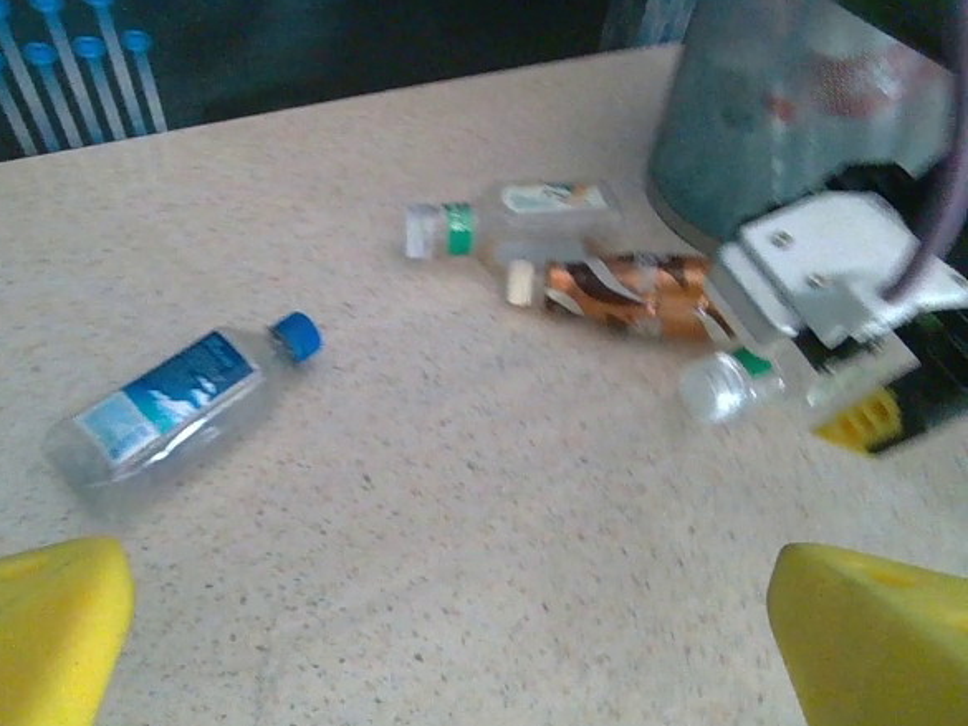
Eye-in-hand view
(1) Measured horizontally, which is nearer the right border of the photo: the bottle near (x=131, y=440) or the white cap near (x=522, y=273)?
Solution: the white cap
(2) Asked to hand over the left-hand one of the two as seen in the picture, which would you give, the bottle near (x=131, y=440) or the white cap near (x=522, y=273)?
Solution: the bottle
